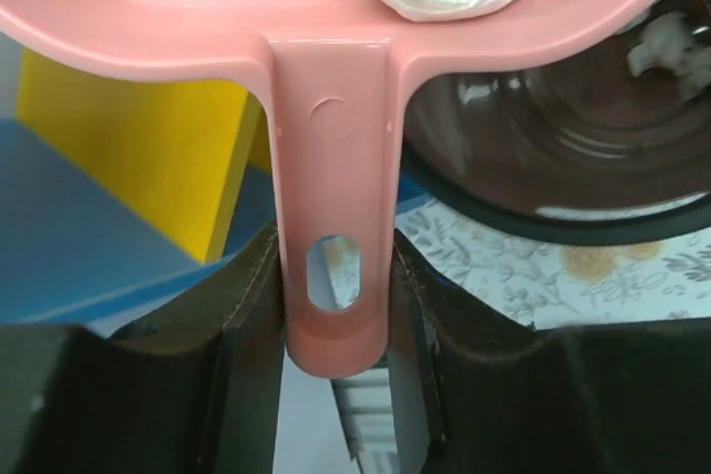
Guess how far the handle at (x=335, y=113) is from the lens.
10.3 cm
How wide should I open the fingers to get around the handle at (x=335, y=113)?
2.5 cm
